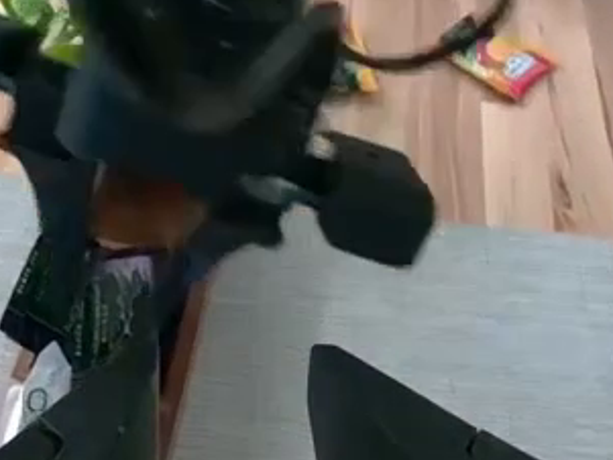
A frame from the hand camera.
the depth at the tray near (178, 359) (mm)? Digits only. 342
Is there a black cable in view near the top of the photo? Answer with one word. Yes
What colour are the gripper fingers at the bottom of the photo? The gripper fingers are black.
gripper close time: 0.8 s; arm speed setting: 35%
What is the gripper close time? 0.8 s
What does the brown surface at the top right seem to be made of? Wood, or a wood-look material
